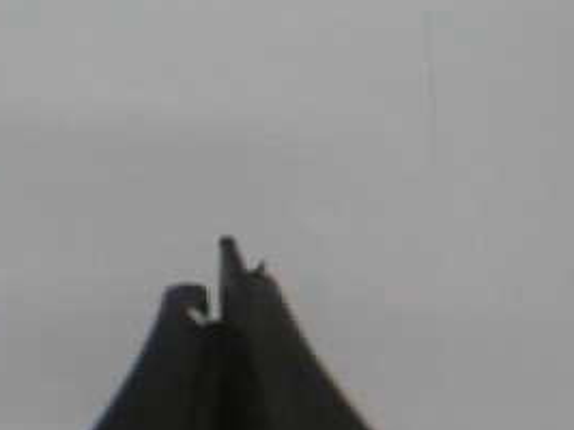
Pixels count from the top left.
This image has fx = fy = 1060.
> Give me the range from the camera to point (403, 31). In cm, please. Number only.
34.2
> How far would I have to move to get from point (261, 44) to point (228, 317) in a straight line, in cm? Number only.
24.3
> Out of point (228, 317) and point (261, 44), which one is the farther away?
point (261, 44)
> Estimate depth: point (228, 59). In cm, please. Number only.
34.2
> I'd like the distance from the camera to point (69, 409). In cm, please. Number only.
35.5
> Tell me the distance between the camera and point (185, 112). In cm, please. Number only.
34.3
